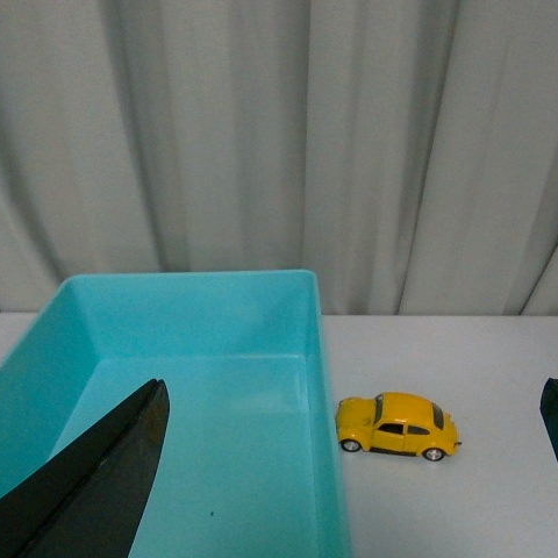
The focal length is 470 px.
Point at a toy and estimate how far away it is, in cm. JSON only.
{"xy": [392, 423], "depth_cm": 38.0}
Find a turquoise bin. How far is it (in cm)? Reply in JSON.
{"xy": [248, 485], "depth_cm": 36.5}
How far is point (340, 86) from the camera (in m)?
0.413
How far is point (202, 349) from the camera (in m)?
0.490
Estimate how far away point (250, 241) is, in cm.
50.6
